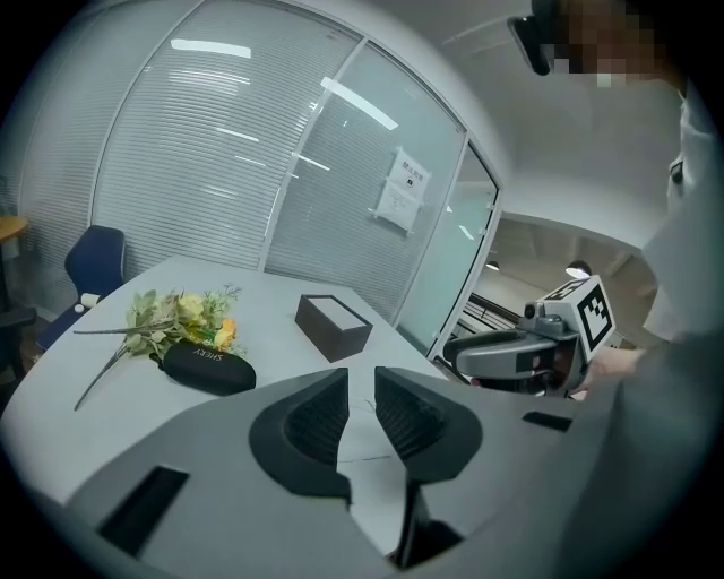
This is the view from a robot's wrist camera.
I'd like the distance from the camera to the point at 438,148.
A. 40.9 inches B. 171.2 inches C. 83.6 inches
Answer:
A. 40.9 inches
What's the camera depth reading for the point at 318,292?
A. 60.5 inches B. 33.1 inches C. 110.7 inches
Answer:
B. 33.1 inches
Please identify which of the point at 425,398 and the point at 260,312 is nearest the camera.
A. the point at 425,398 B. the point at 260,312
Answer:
A. the point at 425,398
